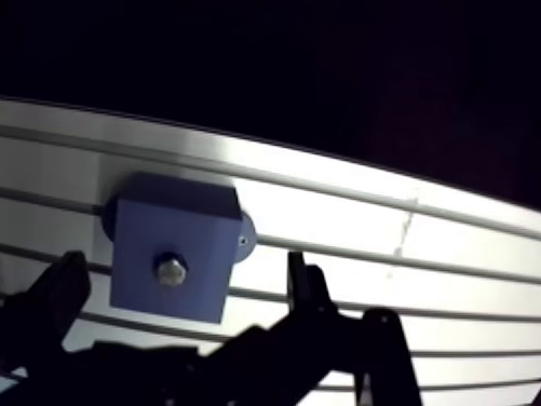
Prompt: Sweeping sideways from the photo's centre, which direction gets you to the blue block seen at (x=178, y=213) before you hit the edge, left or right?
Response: left

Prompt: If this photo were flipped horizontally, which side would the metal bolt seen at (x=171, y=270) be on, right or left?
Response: right

